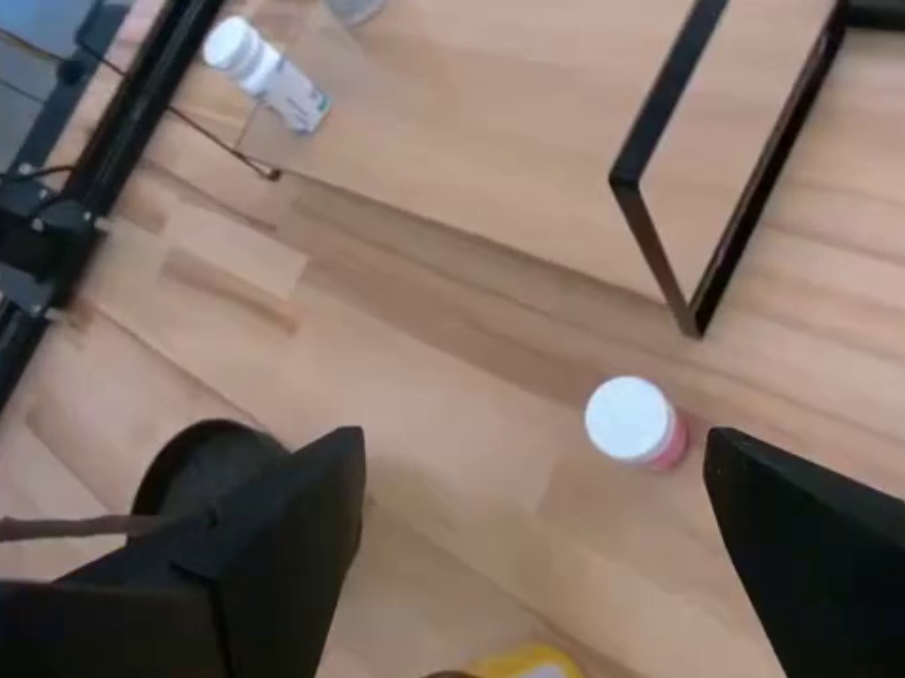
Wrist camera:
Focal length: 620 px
Would the left arm have the shorter reach to the small white-capped bottle @ (237, 50), if arms stood at the photo's left and right edges?
yes
Which is safer from a crop that removes the bottom part of the photo, the small white-capped bottle @ (237, 50) or the white bottle cap @ (629, 410)?
the small white-capped bottle
After the wrist spins the camera half a turn around its viewing axis, where would the small white-capped bottle @ (237, 50) be relative to the white bottle cap @ (629, 410): left or right?
right
Discarding the one that sits higher in the picture, which of the small white-capped bottle @ (237, 50) or the white bottle cap @ (629, 410) is kept?
the white bottle cap
